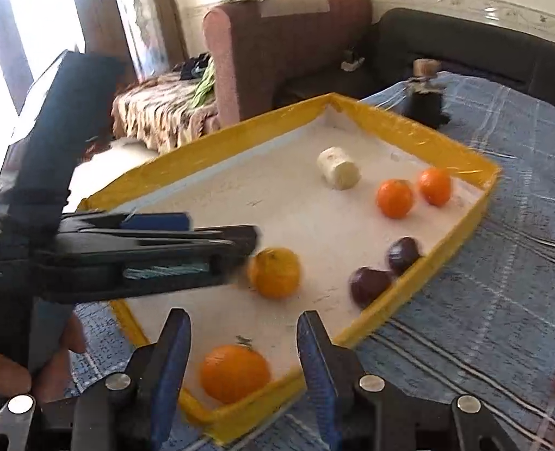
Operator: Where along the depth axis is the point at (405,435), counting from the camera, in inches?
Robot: 2.3 in
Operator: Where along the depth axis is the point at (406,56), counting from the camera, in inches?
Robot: 54.8 in
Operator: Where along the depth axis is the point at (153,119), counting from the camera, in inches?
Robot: 75.9 in
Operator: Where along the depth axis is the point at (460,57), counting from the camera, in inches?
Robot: 47.9 in
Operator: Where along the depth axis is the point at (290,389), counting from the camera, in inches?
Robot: 5.8 in
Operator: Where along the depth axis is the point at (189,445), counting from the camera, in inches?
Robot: 5.7 in
